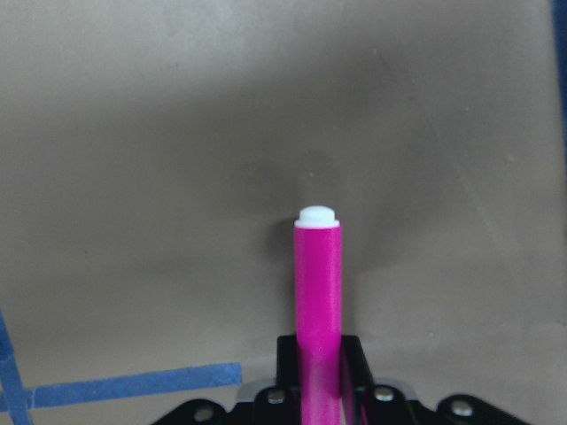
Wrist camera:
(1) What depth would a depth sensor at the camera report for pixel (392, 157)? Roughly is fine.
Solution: About 155mm.
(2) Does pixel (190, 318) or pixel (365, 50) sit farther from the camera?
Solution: Pixel (190, 318).
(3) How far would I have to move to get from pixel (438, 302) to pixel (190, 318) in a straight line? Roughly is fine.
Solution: About 102mm.
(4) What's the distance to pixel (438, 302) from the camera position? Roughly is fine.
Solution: About 162mm.
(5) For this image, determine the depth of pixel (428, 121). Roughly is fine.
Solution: About 151mm.
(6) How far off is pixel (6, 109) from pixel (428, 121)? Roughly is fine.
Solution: About 165mm.
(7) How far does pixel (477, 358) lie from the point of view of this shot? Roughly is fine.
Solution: About 165mm.
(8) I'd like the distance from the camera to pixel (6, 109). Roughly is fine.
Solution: About 164mm.
